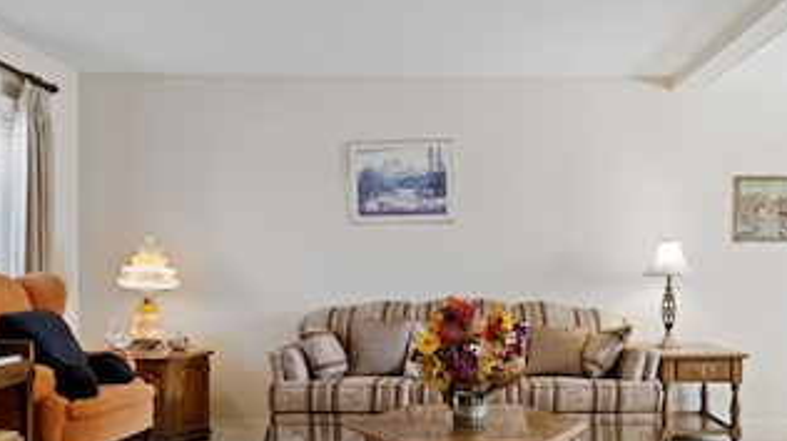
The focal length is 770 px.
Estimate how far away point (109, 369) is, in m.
4.242
